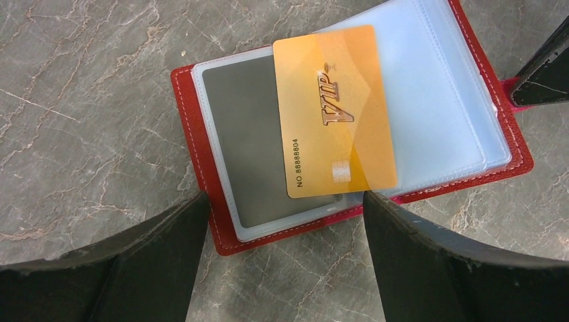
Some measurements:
- Width across the orange-tan credit card at (x=335, y=122), please. Tell me briefly.
- Approximately 5.1 centimetres.
- how long is the orange-tan credit card at (x=335, y=122)
Answer in a sentence.
- I'd put the orange-tan credit card at (x=335, y=122) at 7.9 centimetres.
